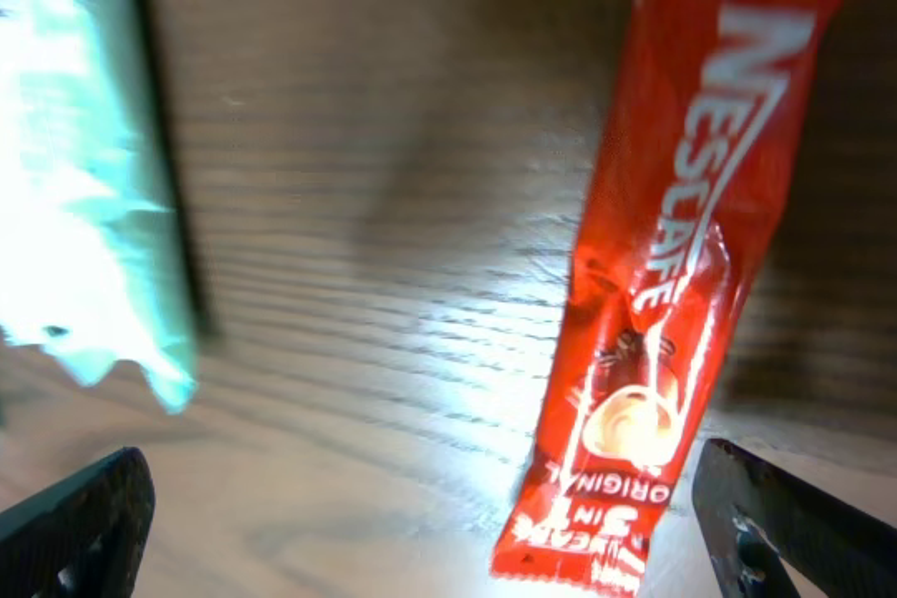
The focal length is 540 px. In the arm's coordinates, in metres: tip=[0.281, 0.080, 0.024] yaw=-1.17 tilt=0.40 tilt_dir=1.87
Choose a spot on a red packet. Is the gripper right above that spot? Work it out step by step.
Red packet: at (701, 138)
Where the gripper would land: (474, 390)
Error right in the image ~ 0.036 m
Error up in the image ~ 0.061 m
Image right, in the arm's axes = (cos(yaw), sin(yaw)) = (cos(-1.17), sin(-1.17)) = (0.390, -0.921)
Image up, in the arm's axes = (-sin(yaw), cos(yaw)) = (0.921, 0.390)
Move = error right * image right + error up * image up = 0.036 * (0.390, -0.921) + 0.061 * (0.921, 0.390) = (0.070, -0.009) m
New position = tip + move = (0.281, 0.080) + (0.070, -0.009) = (0.351, 0.071) m
Length of the move = sqrt(0.070**2 + (-0.009)**2) = 0.071 m
Lined up (within 0.02 m)? 0.071 >= 0.02, so no
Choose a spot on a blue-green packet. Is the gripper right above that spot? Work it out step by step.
Blue-green packet: at (22, 117)
Where the gripper would land: (474, 390)
Error right in the image ~ -0.101 m
Error up in the image ~ 0.059 m
Image right, in the arm's axes = (cos(yaw), sin(yaw)) = (cos(-1.17), sin(-1.17)) = (0.390, -0.921)
Image up, in the arm's axes = (-sin(yaw), cos(yaw)) = (0.921, 0.390)
Move = error right * image right + error up * image up = -0.101 * (0.390, -0.921) + 0.059 * (0.921, 0.390) = (0.015, 0.116) m
New position = tip + move = (0.281, 0.080) + (0.015, 0.116) = (0.296, 0.196) m
Length of the move = sqrt(0.015**2 + 0.116**2) = 0.117 m
Lined up (within 0.02 m)? 0.117 >= 0.02, so no
